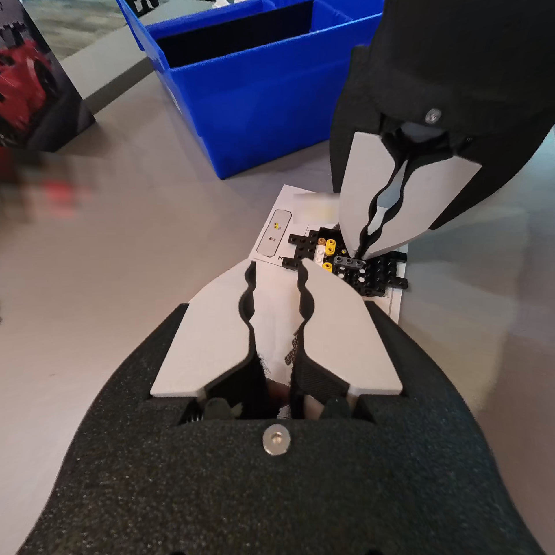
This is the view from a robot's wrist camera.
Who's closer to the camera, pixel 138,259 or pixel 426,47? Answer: pixel 426,47
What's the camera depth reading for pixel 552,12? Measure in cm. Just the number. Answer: 6.4
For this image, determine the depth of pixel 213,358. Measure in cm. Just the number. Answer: 7.2
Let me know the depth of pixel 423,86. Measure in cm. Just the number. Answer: 9.6
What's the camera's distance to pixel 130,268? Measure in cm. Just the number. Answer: 20.5
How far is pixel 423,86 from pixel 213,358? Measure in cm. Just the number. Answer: 13.3
